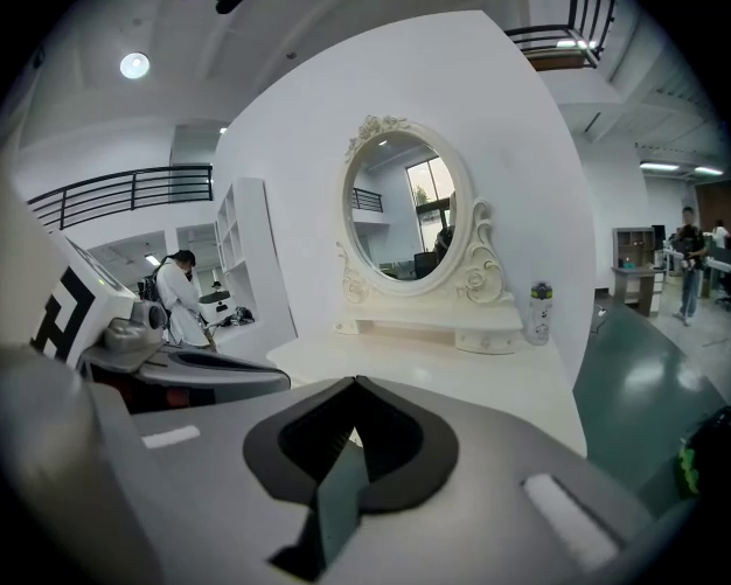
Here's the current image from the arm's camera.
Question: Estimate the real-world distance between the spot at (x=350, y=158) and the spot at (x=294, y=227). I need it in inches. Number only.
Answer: 24.2

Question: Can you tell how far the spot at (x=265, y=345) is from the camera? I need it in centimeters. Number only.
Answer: 118.2

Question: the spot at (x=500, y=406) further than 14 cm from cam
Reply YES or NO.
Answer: YES

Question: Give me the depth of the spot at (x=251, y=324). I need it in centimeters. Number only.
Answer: 122.4

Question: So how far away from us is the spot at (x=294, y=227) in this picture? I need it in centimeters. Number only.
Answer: 105.9

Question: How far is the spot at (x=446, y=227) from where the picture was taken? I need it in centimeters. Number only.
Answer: 53.6

